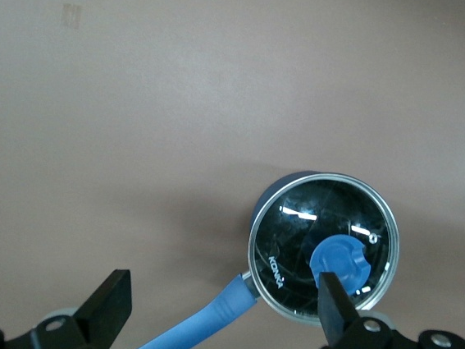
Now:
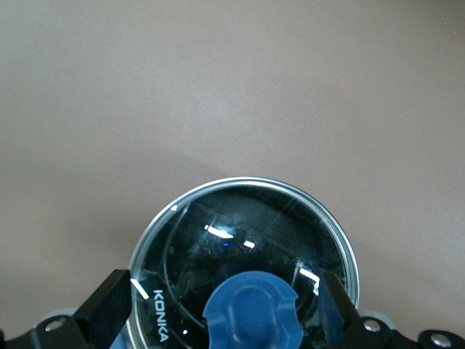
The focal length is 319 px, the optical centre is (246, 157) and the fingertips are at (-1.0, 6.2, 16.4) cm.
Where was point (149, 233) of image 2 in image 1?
[256, 224]
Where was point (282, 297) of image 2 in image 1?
[354, 247]
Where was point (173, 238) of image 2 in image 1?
[273, 223]
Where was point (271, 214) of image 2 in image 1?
[334, 196]
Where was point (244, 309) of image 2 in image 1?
[332, 258]
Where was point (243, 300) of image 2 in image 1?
[330, 253]
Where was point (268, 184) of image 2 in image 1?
[329, 177]
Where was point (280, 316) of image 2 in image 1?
[354, 258]
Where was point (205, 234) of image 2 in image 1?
[294, 217]
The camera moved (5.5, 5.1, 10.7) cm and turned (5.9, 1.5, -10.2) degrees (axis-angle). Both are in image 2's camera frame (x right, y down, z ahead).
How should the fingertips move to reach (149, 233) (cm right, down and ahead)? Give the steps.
Match in image 1: (256, 224)
Lens distortion: small
Without the rotation = (256, 224) rotated by (-5.9, -1.5, 10.2) degrees = (233, 259)
Shift in x = 233 - 149 = 84 px
Pixels from centre = 233 - 246 = -13 px
Depth = (focal length * move right - pixels from centre * move ahead) / shift = (319 * 5.5 - (-13) * 10.7) / 84 = (1754.5 - (-139.1)) / 84 = 1893.6 / 84 = 22.5 cm
Right of the camera = (x - centre x) * depth / focal length = (149 - 246) * 22.5 / 319 = -6.8 cm
Down from the camera = (y - centre y) * depth / focal length = (233 - 157) * 22.5 / 319 = 5.4 cm
Offset = (right, down, depth) - fingertips = (-6.8, 5.4, 22.5) - (-1.0, 6.2, 16.4) = (-5.8, -0.8, 6.1) cm
If I closed now, would that point be between the fingertips? no
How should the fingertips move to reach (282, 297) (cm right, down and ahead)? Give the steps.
Match in image 1: (354, 247)
Lens distortion: small
Without the rotation = (354, 247) rotated by (-5.9, -1.5, 10.2) degrees = (328, 300)
Shift in x = 328 - 282 = 46 px
Pixels from centre = 328 - 246 = 82 px
Depth = (focal length * move right - pixels from centre * move ahead) / shift = (319 * 5.5 - 82 * 10.7) / 46 = (1754.5 - 877.4) / 46 = 877.1 / 46 = 19.1 cm
Right of the camera = (x - centre x) * depth / focal length = (282 - 246) * 19.1 / 319 = 2.2 cm
Down from the camera = (y - centre y) * depth / focal length = (297 - 157) * 19.1 / 319 = 8.4 cm
Offset = (right, down, depth) - fingertips = (2.2, 8.4, 19.1) - (-1.0, 6.2, 16.4) = (3.2, 2.2, 2.7) cm
If I closed now, would that point be between the fingertips? no
